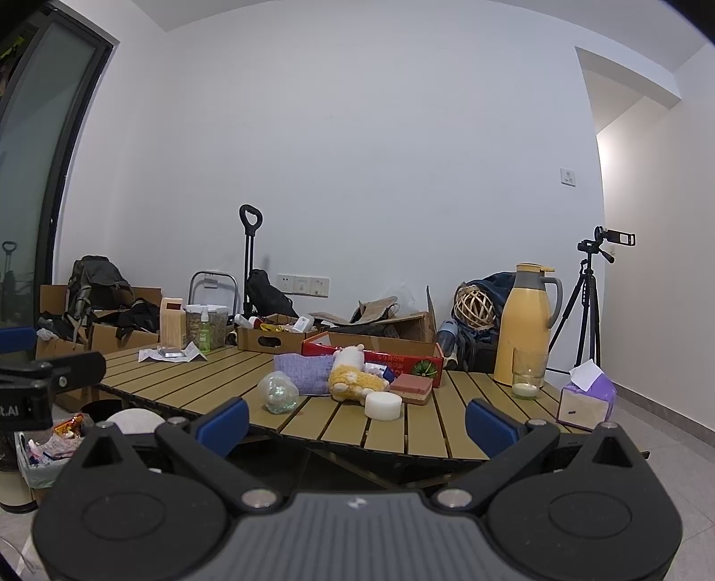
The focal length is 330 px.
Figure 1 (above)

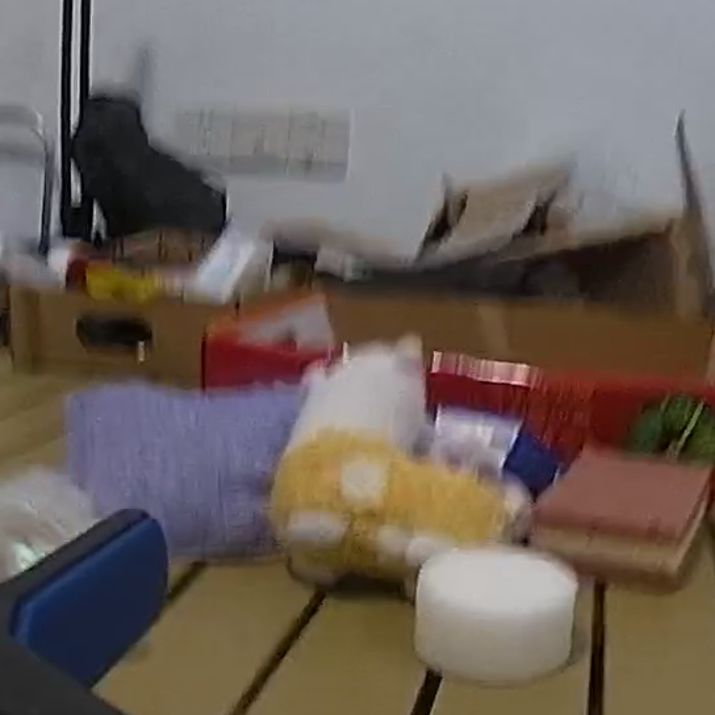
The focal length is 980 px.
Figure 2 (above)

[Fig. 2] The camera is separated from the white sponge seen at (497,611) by 336 mm.
